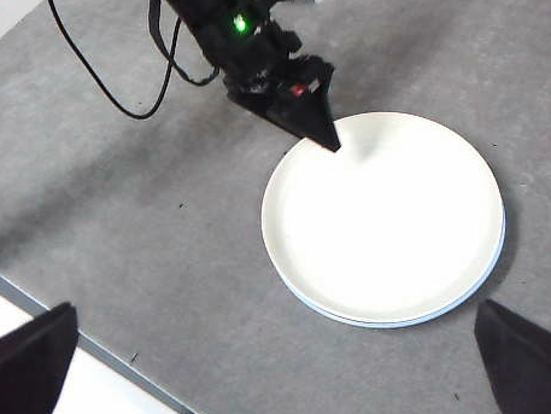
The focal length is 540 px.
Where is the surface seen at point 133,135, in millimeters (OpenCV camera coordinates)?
(-166, -83, 631)

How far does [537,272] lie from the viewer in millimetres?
438

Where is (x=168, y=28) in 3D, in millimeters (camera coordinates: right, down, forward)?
(-146, -243, 732)

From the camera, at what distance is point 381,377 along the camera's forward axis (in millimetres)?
424

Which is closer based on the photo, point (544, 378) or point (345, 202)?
point (544, 378)

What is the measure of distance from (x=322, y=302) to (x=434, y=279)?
0.306 ft

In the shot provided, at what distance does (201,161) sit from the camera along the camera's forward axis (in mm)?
583

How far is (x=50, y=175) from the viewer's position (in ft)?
2.069

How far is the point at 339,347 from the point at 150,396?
0.537 ft

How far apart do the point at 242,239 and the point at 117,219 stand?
144 millimetres

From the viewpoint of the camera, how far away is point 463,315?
0.434m

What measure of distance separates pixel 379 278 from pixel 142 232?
24.3cm

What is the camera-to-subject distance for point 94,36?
0.759 meters

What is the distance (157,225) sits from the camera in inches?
21.78

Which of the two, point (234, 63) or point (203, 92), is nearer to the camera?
point (234, 63)

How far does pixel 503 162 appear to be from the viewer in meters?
0.498

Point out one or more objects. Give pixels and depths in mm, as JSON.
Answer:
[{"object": "stacked plates", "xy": [381, 214], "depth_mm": 492}]

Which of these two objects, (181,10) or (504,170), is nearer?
(181,10)
